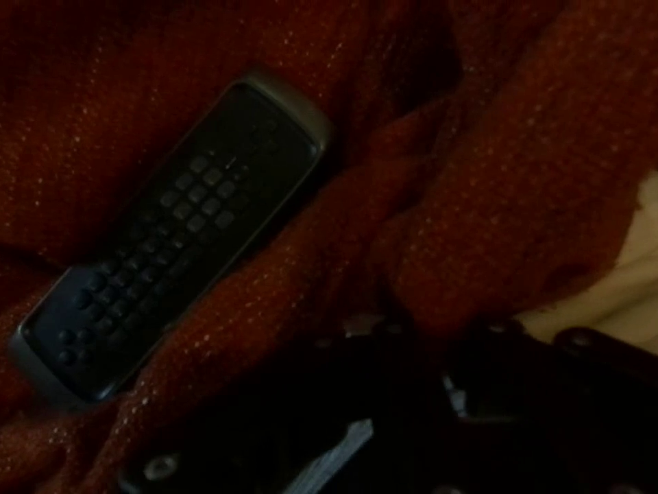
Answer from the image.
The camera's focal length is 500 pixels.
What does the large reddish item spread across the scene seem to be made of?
Soft woven fabric
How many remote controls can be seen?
Just one
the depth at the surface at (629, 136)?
114 mm
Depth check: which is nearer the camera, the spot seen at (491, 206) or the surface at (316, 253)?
the spot seen at (491, 206)
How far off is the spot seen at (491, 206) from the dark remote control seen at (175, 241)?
119 mm
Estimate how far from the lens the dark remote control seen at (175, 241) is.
191 mm
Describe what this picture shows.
A dark remote control with many small buttons lies on rumpled reddish cloth in dim light, with black gripper parts along the bottom and a patch of pale cloth at the right.
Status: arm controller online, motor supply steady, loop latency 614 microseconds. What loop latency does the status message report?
The reported loop latency is 614 microseconds.
